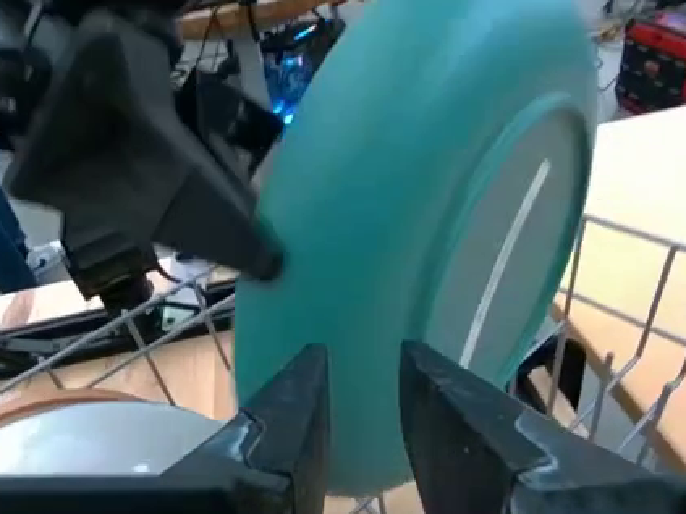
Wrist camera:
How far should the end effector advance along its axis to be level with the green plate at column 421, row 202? 4.8 cm
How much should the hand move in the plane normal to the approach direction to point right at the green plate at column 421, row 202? right: 2.2 cm, up: 2.5 cm
